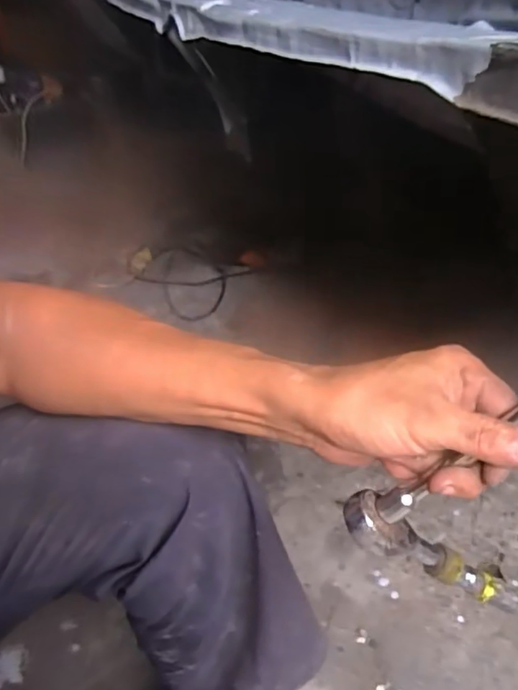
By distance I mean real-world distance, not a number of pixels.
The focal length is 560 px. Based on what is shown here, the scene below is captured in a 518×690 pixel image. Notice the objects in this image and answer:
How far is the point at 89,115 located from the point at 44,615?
75.38 inches

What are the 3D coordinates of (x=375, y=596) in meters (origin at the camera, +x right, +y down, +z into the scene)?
(0.165, 0.353, 0.764)

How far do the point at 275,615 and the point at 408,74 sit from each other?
17.28 inches

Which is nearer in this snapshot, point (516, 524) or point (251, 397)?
point (251, 397)

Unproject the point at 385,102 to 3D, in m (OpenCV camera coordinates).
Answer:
(0.104, -0.194, 0.444)

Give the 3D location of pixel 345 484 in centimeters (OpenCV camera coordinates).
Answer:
(14.6, 23.0, 90.5)

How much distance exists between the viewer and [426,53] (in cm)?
29.5

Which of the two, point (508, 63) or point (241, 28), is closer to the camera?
point (508, 63)

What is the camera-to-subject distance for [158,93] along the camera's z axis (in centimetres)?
224.2

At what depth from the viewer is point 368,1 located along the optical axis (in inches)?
15.04

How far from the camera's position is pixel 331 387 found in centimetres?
30.3

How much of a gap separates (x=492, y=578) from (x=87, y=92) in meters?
2.37

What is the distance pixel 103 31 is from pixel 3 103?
47.4cm

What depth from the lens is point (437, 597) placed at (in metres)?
0.74

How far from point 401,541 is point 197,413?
0.15 m

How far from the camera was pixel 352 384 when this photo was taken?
298 mm

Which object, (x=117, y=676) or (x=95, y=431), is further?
(x=117, y=676)

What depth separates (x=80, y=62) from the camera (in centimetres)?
230.4

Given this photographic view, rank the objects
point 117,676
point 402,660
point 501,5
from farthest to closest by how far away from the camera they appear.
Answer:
point 117,676 → point 402,660 → point 501,5

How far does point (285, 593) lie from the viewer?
0.48m

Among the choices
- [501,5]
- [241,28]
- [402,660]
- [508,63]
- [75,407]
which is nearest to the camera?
[508,63]

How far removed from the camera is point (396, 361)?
0.996 ft

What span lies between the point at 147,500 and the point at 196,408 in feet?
0.27
